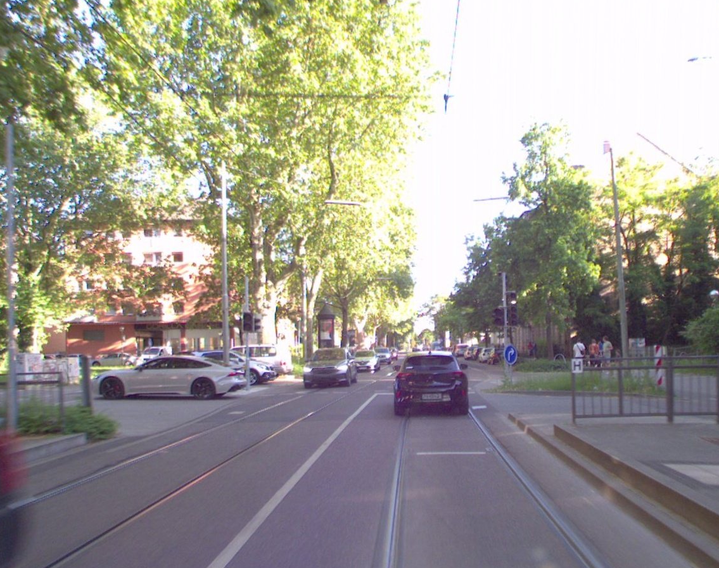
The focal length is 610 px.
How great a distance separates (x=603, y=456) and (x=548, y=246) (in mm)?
30172

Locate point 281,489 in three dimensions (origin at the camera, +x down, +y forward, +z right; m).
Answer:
(2.21, 6.58, -0.84)

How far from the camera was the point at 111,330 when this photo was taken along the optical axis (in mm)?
70415

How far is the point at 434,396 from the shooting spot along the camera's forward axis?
1296 cm

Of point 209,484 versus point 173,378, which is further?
point 173,378

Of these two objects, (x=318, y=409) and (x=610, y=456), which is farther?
(x=318, y=409)

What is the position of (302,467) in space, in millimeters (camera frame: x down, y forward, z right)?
(2337, 7761, -723)

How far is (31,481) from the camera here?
3.60m

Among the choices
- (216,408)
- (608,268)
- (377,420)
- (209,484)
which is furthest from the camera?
(608,268)

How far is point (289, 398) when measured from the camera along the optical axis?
1955cm

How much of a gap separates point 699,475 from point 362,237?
28.6 m

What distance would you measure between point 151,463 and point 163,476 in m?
1.14

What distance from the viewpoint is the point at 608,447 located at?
21.7 ft

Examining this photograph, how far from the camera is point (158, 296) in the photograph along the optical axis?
57086 millimetres

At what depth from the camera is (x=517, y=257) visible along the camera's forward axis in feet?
117

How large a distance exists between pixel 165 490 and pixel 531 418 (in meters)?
6.62

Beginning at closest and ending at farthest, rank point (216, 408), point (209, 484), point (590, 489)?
point (590, 489) < point (209, 484) < point (216, 408)

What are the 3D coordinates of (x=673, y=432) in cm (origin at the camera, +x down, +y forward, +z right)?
(192, 762, 412)

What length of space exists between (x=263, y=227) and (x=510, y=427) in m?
25.5

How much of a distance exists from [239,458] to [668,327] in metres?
42.9

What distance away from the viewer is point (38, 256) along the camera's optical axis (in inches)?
1891

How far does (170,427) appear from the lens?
485 inches

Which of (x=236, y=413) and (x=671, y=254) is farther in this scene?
(x=671, y=254)
